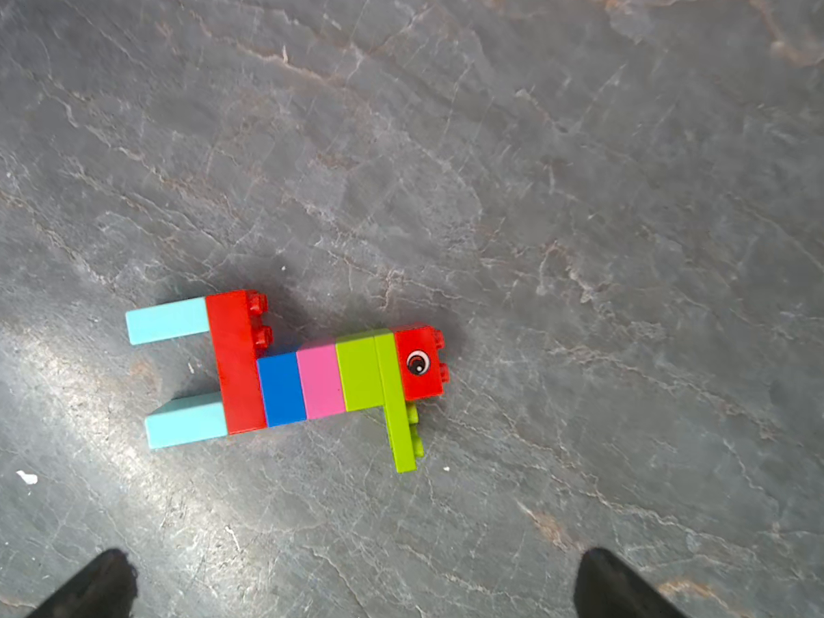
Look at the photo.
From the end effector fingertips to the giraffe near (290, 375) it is 13.3 centimetres.
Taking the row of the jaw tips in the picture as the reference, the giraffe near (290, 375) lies above it.
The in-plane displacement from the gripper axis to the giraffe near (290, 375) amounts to 3.4 centimetres left and 4.2 centimetres down.
